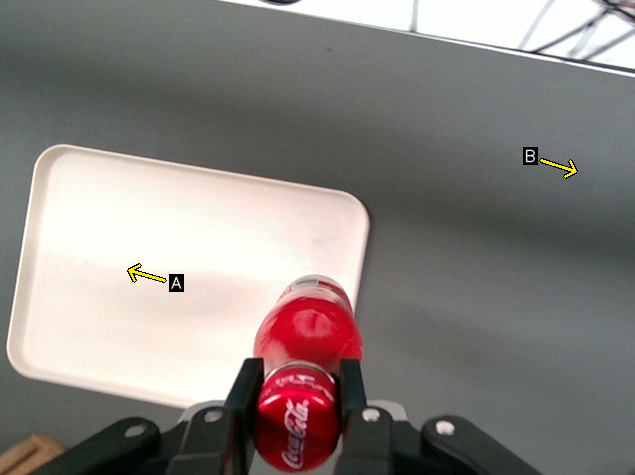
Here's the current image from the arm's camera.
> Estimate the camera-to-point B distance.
466 mm
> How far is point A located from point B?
508 mm
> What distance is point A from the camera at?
479 mm
